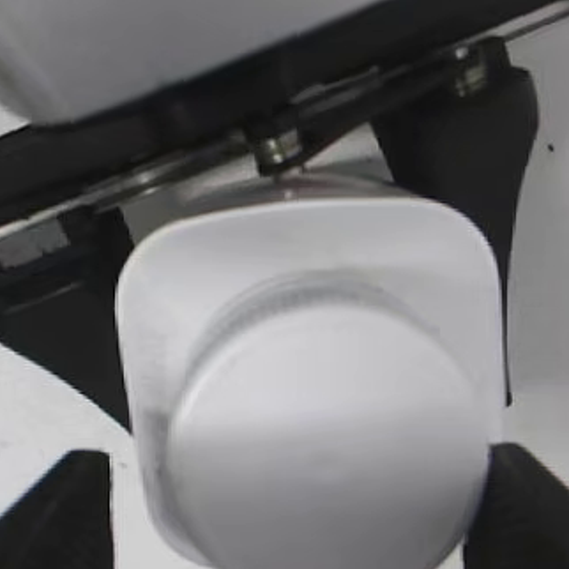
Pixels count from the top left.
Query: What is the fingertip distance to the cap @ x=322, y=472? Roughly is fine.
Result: ~2 cm
